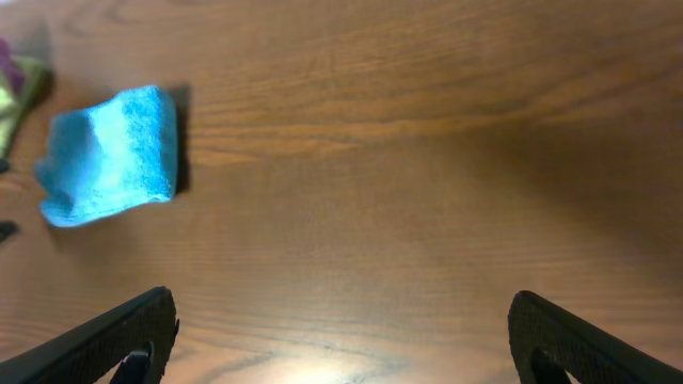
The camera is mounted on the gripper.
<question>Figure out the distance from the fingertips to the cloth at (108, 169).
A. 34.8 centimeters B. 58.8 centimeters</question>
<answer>A</answer>
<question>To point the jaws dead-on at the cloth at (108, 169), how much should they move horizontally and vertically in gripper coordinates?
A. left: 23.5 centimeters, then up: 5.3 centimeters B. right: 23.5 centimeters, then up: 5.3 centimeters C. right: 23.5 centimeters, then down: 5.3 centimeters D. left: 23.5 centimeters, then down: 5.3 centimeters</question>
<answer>D</answer>
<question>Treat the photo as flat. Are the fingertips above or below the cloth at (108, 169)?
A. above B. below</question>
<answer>B</answer>
